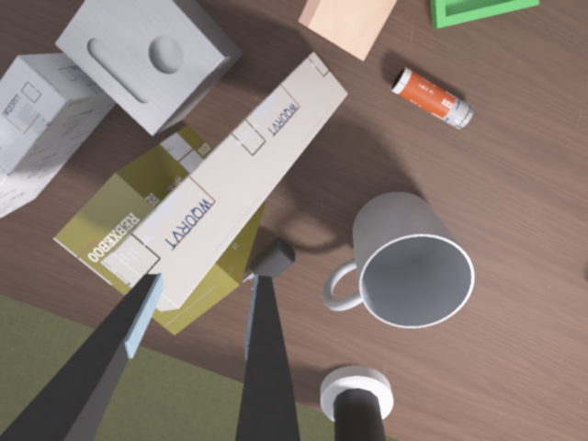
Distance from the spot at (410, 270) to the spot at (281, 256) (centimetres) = 13.4 cm
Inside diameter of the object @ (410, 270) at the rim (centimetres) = 8.7 cm
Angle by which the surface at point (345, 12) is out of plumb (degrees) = 26 degrees
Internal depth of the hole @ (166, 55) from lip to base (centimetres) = 0.9 cm
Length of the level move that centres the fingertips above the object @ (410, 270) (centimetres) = 15.3 cm
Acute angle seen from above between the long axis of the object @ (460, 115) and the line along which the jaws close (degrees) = 26 degrees
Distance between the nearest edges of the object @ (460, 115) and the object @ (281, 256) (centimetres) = 17.9 cm
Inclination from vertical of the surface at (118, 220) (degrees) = 90 degrees
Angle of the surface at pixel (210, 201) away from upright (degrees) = 35 degrees
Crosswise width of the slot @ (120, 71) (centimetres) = 1.4 cm
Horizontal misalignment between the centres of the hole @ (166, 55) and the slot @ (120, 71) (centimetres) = 3.7 cm
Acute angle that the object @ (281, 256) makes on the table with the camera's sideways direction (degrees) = 44 degrees
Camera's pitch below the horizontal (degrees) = 65 degrees
